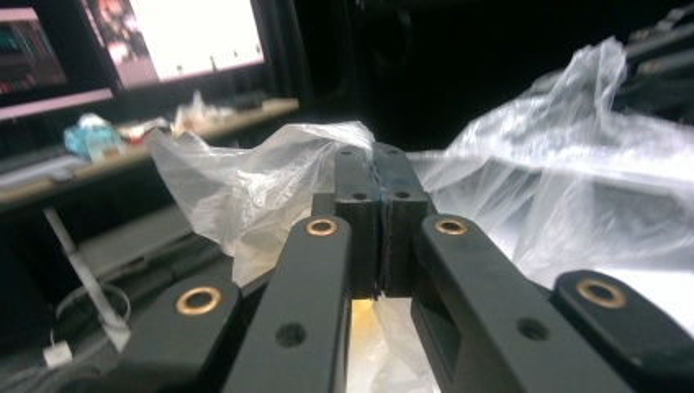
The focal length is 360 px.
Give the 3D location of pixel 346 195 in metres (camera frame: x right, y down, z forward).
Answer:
(0.000, 0.000, 0.091)

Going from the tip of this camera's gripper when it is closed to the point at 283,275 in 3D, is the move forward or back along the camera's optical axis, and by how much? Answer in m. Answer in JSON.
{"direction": "back", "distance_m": 0.045}

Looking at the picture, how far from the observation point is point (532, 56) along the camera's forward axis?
1.091 metres

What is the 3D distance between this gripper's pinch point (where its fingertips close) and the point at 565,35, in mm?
1182

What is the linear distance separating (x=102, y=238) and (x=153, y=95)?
0.593m

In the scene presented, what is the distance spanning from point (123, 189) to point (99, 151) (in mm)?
399

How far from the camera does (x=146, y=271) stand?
5.822 ft

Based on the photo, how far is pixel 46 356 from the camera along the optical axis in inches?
51.40

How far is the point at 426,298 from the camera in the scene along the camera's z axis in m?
0.084

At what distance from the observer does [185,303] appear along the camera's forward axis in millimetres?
62

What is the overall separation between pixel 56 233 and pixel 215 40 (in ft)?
3.066

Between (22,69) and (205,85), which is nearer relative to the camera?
(22,69)

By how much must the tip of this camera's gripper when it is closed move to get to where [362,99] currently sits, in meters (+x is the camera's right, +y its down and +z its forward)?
(0.056, -0.398, 1.350)

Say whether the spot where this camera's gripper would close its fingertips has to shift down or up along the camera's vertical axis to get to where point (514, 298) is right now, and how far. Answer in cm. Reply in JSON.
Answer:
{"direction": "down", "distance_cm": 2.1}

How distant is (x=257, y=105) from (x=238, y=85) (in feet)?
1.055

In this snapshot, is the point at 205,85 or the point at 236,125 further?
the point at 205,85

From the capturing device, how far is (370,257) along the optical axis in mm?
90

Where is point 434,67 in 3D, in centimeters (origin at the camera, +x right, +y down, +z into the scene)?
(32.0, -47.7, 130.8)

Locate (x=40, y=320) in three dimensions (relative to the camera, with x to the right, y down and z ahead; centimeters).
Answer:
(-117.3, 46.8, 134.5)

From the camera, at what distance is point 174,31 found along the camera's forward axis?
1.358 metres

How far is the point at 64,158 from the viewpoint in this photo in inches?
41.18

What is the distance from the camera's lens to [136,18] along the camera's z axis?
128.3 cm

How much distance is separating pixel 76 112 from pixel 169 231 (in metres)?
0.586

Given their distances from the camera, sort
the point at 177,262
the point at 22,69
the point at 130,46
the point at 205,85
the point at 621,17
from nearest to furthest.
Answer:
the point at 621,17, the point at 22,69, the point at 130,46, the point at 205,85, the point at 177,262

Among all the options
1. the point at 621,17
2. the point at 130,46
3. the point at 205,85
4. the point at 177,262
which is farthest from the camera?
the point at 177,262

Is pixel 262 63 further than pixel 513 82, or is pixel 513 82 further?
pixel 262 63

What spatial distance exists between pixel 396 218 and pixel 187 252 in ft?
6.640
